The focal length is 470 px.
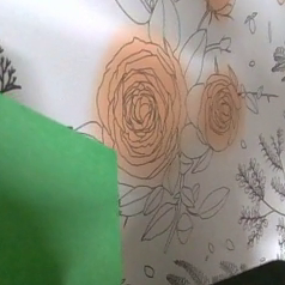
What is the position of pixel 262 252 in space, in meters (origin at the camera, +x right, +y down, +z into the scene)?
(0.047, 0.044, 0.197)

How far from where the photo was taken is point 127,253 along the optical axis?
130 millimetres

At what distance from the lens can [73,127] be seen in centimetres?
11.1

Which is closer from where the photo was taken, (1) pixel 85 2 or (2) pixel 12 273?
(2) pixel 12 273

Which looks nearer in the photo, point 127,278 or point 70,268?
point 70,268

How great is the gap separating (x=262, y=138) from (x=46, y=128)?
5.02 inches

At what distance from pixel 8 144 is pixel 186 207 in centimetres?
8.5

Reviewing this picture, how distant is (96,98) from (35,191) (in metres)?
0.04

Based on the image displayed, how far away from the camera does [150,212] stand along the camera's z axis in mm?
137

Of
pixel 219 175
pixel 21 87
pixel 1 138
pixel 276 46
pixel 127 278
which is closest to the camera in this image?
pixel 1 138

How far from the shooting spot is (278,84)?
0.663 ft

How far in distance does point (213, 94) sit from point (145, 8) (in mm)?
43

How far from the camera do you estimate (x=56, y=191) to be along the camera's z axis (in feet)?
0.29

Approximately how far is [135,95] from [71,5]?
32mm

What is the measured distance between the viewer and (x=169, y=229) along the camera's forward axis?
14.5 cm

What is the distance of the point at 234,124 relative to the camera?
6.84 inches

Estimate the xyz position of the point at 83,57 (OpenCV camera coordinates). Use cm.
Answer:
(-1.4, -2.0, 11.3)

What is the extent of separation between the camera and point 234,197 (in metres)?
0.18

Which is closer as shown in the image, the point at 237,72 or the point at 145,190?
the point at 145,190

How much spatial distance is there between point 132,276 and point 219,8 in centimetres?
9.2

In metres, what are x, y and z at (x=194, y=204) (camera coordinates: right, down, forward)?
(0.016, 0.020, 0.156)

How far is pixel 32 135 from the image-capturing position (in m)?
0.08

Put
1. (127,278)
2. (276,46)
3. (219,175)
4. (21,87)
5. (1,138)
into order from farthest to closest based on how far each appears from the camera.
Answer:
1. (276,46)
2. (219,175)
3. (127,278)
4. (21,87)
5. (1,138)
